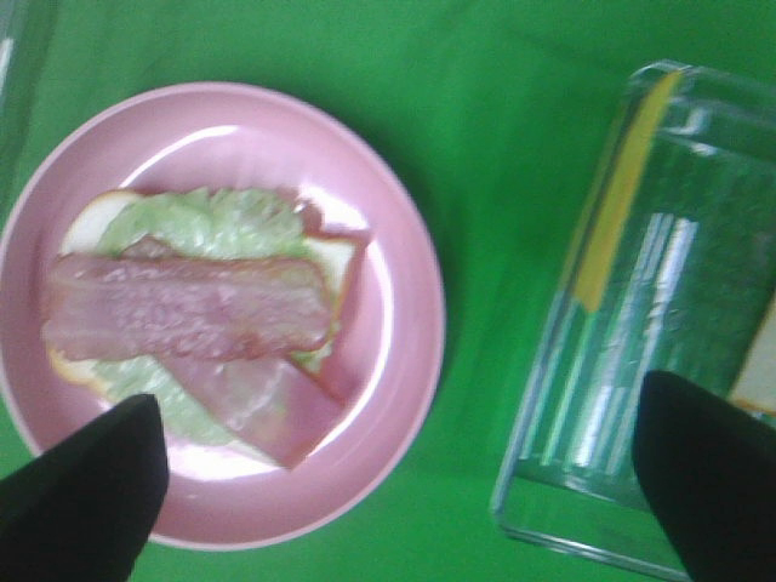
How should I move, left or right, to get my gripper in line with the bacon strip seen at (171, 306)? left
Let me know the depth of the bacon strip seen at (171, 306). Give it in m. about 0.272 meters
